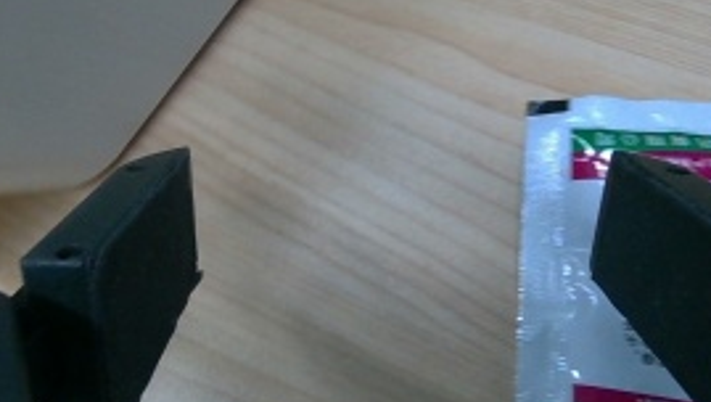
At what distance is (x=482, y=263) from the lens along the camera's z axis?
127 mm

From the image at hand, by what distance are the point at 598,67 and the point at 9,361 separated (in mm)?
141

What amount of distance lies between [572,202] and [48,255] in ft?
0.339

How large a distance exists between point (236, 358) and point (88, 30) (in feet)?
0.253

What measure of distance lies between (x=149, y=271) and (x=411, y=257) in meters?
0.065

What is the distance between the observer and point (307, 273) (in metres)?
0.130

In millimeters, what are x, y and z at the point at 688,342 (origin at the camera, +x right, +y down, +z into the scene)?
(44, 18, 78)

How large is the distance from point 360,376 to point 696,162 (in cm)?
8.4

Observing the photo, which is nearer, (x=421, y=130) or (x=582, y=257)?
(x=582, y=257)

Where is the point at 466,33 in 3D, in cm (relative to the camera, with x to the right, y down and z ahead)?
(3.0, -4.6, 15.6)

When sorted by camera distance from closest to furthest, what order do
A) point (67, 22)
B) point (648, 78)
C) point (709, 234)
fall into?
point (709, 234) < point (67, 22) < point (648, 78)

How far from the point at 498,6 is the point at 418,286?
3.30 inches

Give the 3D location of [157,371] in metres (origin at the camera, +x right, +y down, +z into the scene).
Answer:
(-0.042, 0.036, 0.124)

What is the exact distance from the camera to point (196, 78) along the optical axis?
0.521 ft

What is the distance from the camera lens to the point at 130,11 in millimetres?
128

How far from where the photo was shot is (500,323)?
12.1 centimetres

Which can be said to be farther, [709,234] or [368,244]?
[368,244]

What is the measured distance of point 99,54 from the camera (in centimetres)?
12.5

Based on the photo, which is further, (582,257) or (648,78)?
(648,78)

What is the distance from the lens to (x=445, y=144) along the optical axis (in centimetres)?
14.1

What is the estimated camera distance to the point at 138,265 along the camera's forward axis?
75 millimetres

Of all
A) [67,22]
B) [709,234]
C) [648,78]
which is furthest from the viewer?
[648,78]

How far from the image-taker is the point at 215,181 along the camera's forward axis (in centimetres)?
14.3
